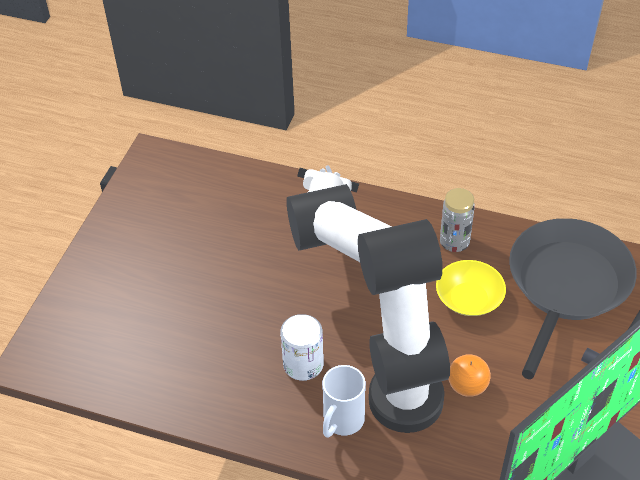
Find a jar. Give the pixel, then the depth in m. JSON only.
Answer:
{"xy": [457, 220], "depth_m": 2.033}

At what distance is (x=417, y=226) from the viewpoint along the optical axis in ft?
5.485

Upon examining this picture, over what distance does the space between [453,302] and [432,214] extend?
23.0 cm

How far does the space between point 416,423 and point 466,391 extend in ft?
0.354

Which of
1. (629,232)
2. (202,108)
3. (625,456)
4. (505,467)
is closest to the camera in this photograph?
(505,467)

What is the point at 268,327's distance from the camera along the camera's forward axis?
200.4 centimetres

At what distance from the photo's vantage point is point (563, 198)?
334.0cm

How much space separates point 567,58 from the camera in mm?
3710

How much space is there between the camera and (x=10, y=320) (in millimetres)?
3080

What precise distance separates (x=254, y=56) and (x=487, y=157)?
2.702ft

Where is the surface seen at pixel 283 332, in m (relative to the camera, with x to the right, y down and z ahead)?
(-0.064, 0.162, 1.861)

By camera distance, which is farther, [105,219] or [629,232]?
[629,232]

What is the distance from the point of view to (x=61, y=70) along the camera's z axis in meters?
3.789

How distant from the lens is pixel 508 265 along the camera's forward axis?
2.088m

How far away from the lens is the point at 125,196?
2229 mm

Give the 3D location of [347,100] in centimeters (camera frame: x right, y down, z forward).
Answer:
(9.5, -48.1, 365.5)

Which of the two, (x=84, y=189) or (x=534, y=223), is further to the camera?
(x=84, y=189)

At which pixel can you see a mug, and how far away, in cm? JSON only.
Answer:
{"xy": [343, 411], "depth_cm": 179.0}

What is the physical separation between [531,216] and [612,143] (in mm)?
439
